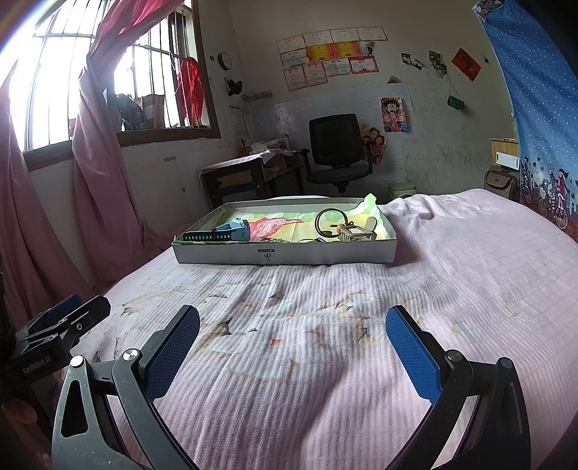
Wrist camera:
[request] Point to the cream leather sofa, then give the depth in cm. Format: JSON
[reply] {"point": null, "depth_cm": null}
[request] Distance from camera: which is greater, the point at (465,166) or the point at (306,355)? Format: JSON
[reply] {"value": "point at (465,166)"}
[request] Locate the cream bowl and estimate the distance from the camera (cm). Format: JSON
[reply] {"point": null, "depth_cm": null}
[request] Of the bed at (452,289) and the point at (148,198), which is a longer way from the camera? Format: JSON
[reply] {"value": "point at (148,198)"}
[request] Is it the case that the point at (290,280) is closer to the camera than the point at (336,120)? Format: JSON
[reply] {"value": true}
